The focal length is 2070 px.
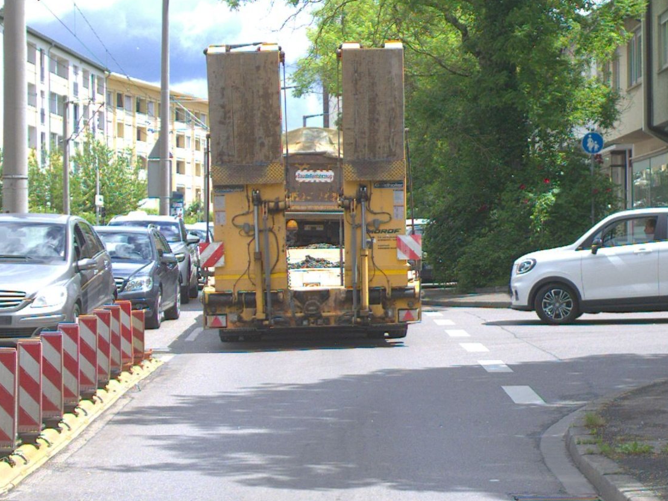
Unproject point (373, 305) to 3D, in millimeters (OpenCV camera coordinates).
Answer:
(452, 624, 23496)

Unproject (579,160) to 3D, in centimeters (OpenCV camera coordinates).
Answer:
(476, -173, 4007)

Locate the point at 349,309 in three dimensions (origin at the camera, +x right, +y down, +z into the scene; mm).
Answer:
(186, 671, 23683)

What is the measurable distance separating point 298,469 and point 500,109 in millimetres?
28349

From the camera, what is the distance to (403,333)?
82.2 ft

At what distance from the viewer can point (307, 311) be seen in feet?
77.4

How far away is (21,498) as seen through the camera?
11.1 m

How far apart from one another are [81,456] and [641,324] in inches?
634

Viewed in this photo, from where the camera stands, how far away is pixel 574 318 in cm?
2822

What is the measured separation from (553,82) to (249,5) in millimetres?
7642

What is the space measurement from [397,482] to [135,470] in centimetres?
161

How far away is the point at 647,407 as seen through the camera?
15359 mm

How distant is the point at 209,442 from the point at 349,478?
2.10 m

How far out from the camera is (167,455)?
1327 cm

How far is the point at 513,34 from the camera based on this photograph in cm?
4008

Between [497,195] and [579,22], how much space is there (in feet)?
14.3

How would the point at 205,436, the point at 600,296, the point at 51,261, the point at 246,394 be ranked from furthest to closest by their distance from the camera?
the point at 600,296
the point at 51,261
the point at 246,394
the point at 205,436

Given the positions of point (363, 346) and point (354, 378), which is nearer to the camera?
point (354, 378)

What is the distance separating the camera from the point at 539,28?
1570 inches

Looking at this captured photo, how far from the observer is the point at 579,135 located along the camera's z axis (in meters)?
40.0

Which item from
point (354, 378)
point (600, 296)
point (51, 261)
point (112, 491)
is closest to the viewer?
point (112, 491)

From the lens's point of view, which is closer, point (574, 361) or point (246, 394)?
point (246, 394)

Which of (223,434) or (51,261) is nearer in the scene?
(223,434)
